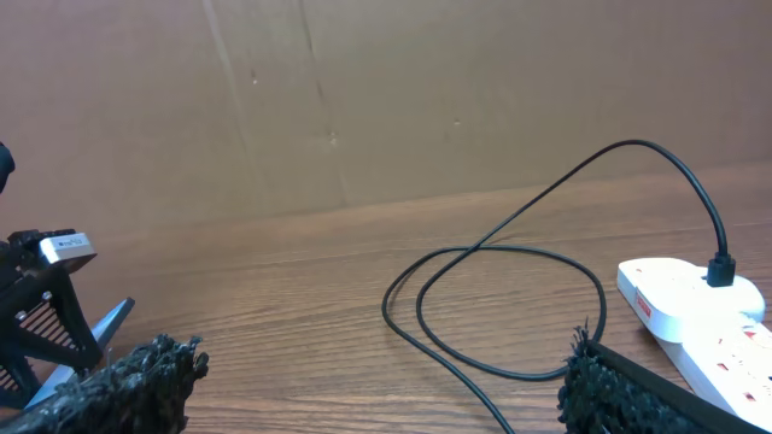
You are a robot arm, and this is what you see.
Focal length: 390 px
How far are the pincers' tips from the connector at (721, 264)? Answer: 286mm
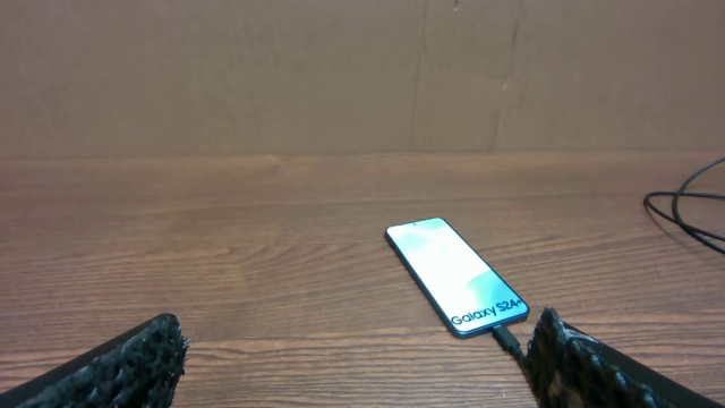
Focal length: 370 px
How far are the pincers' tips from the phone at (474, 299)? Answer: 252mm
